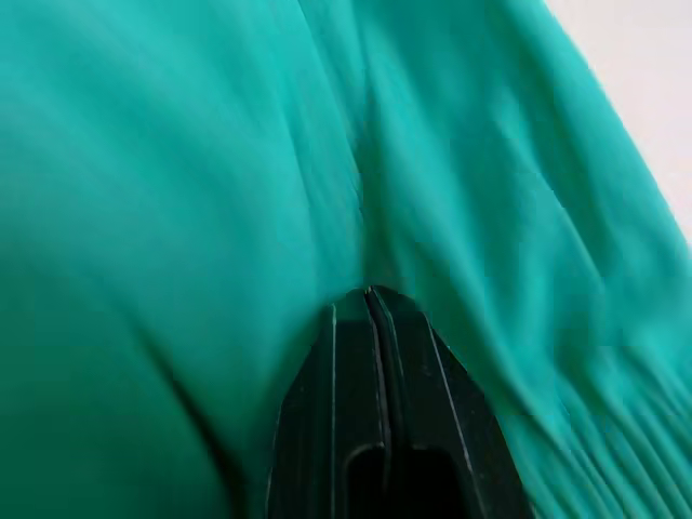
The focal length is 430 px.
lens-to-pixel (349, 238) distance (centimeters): 9
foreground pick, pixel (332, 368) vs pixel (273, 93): pixel (332, 368)
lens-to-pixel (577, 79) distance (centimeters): 9
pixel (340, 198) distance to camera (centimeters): 9
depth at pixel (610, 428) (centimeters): 9
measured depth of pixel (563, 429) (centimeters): 9
